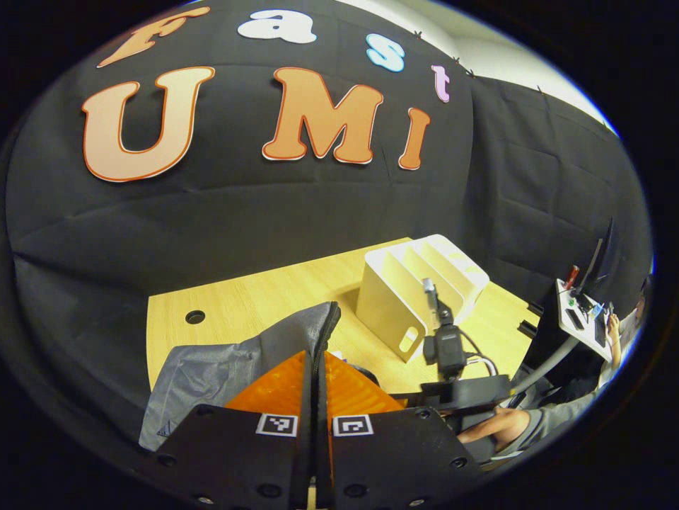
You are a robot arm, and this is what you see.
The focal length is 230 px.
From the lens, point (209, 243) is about 55.1 centimeters away.
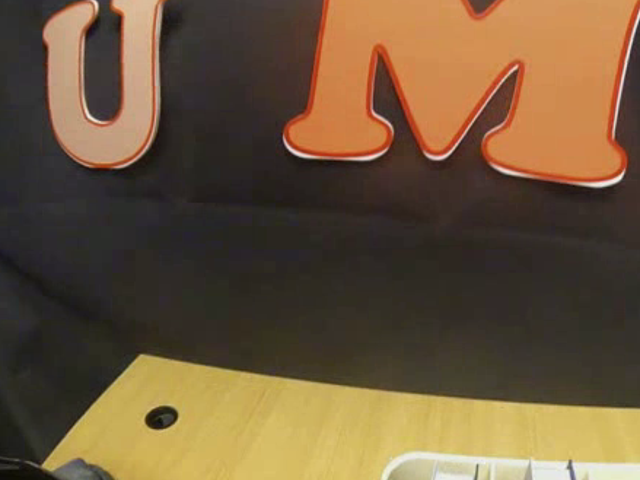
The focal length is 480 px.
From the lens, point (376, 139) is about 47.9 centimeters away.
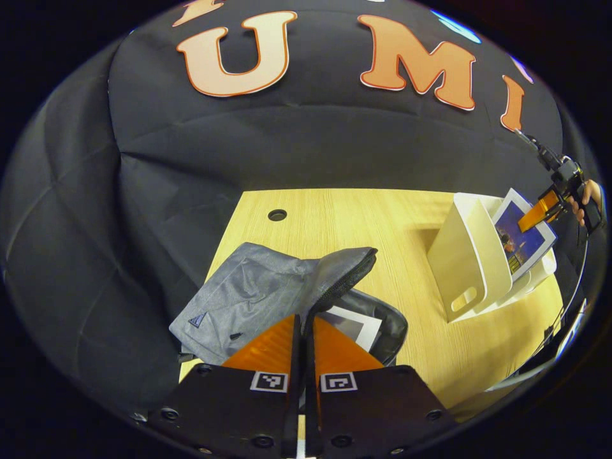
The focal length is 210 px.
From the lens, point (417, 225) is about 55.5 centimeters away.
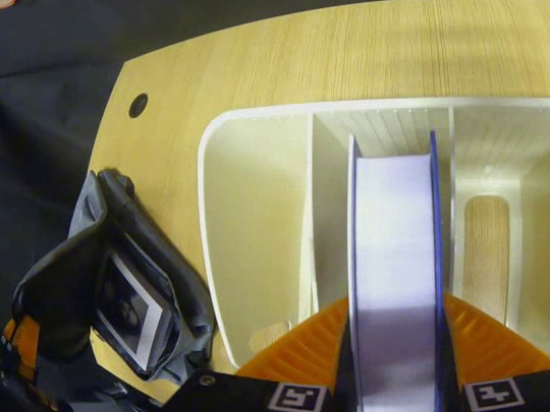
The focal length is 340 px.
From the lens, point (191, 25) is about 49.9 centimeters away.
